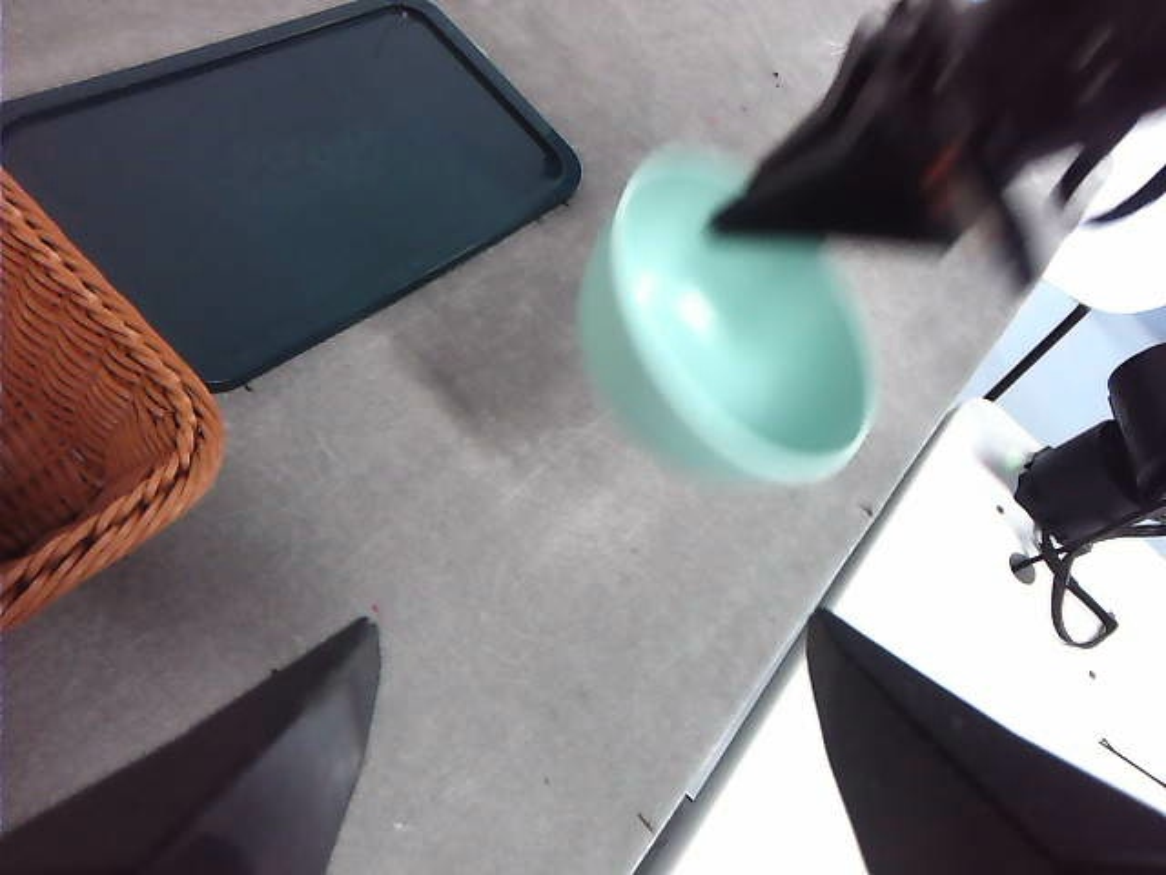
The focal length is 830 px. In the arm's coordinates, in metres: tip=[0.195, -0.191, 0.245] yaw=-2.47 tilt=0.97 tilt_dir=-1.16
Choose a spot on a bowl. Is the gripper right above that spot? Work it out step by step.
Bowl: pixel (729, 319)
Where the gripper would land: (389, 836)
Error right in the image ≈ 0.110 m
Error up in the image ≈ 0.198 m
Image right, in the arm's axes = (cos(yaw), sin(yaw)) = (cos(-2.47), sin(-2.47)) = (-0.783, -0.622)
Image up, in the arm's axes = (-sin(yaw), cos(yaw)) = (0.622, -0.783)
Move = error right × image right + error up × image up = 0.110 × (-0.783, -0.622) + 0.198 × (0.622, -0.783) = (0.037, -0.223) m
Target = tip + move = (0.195, -0.191) + (0.037, -0.223) = (0.232, -0.414) m
Length of the move = √(0.037² + (-0.223)²) = 0.226 m
Lined up (within 0.02 m)? 0.226 ≥ 0.02, so no
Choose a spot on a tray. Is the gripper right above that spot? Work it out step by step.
Tray: pixel (276, 166)
Where the gripper would land: (389, 836)
Error right in the image ≈ -0.094 m
Error up in the image ≈ 0.291 m
Image right, in the arm's axes = (cos(yaw), sin(yaw)) = (cos(-2.47), sin(-2.47)) = (-0.783, -0.622)
Image up, in the arm's axes = (-sin(yaw), cos(yaw)) = (0.622, -0.783)
Move = error right × image right + error up × image up = -0.094 × (-0.783, -0.622) + 0.291 × (0.622, -0.783) = (0.255, -0.169) m
Target = tip + move = (0.195, -0.191) + (0.255, -0.169) = (0.450, -0.360) m
Length of the move = √(0.255² + (-0.169)²) = 0.306 m
Lined up (within 0.02 m)? 0.306 ≥ 0.02, so no
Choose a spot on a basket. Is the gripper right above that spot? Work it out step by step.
Basket: pixel (75, 400)
Where the gripper would land: (389, 836)
Error right in the image ≈ -0.133 m
Error up in the image ≈ 0.132 m
Image right, in the arm's axes = (cos(yaw), sin(yaw)) = (cos(-2.47), sin(-2.47)) = (-0.783, -0.622)
Image up, in the arm's axes = (-sin(yaw), cos(yaw)) = (0.622, -0.783)
Move = error right × image right + error up × image up = -0.133 × (-0.783, -0.622) + 0.132 × (0.622, -0.783) = (0.186, -0.021) m
Target = tip + move = (0.195, -0.191) + (0.186, -0.021) = (0.381, -0.212) m
Length of the move = √(0.186² + (-0.021)²) = 0.187 m
Lined up (within 0.02 m)? 0.187 ≥ 0.02, so no
